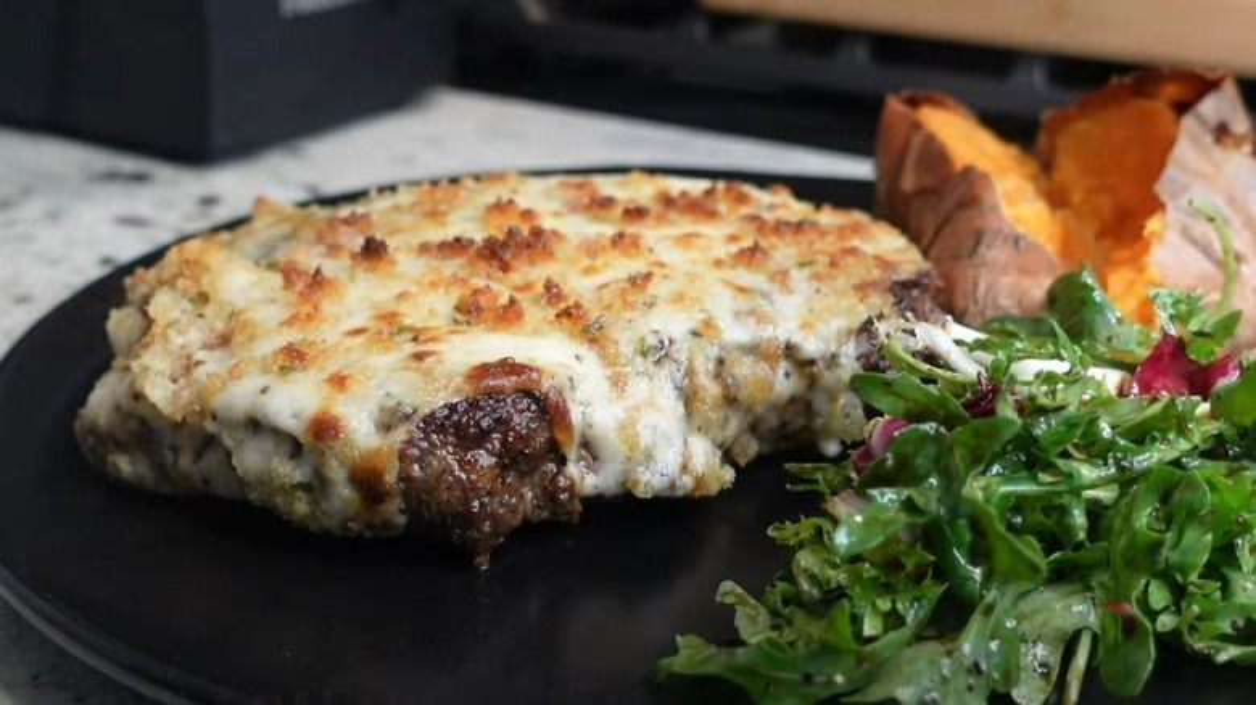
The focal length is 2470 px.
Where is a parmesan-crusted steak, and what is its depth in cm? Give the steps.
Position in the image: (495, 346)
Edges: (89, 398), (926, 301)
Size in pixels = √((926 - 89)² + (398 - 301)²) = 843 px
Real size ≈ 16.0 cm
Depth = focal length · real size / size in pixels = 2470 · 16.0 / 843 = 46.9 cm
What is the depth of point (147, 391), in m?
0.456
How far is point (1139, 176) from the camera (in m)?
0.562
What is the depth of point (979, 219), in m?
0.540
